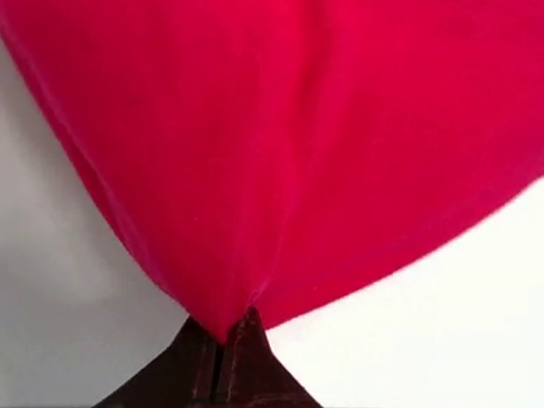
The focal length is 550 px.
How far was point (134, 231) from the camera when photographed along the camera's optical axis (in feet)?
0.46

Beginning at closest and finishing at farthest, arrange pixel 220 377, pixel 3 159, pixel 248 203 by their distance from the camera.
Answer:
pixel 220 377 → pixel 3 159 → pixel 248 203

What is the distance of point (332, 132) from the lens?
16.1cm

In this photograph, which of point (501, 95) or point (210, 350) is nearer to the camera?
point (210, 350)

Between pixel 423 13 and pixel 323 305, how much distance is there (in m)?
0.09

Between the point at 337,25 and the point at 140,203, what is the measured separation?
7.1cm

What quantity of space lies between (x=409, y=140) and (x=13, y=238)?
0.12 metres

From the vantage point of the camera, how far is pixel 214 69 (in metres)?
0.14

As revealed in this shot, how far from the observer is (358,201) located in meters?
0.17

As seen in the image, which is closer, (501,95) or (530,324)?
(501,95)

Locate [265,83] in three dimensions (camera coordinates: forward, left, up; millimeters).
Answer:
(145, 2, 31)

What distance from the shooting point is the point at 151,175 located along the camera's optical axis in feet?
0.46

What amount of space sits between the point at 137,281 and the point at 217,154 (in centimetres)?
4.3

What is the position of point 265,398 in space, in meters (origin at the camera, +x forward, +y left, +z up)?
(0.081, 0.001, -0.030)

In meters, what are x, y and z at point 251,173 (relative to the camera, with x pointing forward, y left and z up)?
(0.149, 0.006, 0.008)

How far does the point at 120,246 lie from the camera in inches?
5.84

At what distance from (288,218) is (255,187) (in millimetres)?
15

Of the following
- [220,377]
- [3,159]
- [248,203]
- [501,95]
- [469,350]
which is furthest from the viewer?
[469,350]

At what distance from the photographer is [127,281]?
15.2cm

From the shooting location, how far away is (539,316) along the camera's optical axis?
0.26 meters

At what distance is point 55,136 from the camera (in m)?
0.13

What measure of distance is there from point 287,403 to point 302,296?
92mm
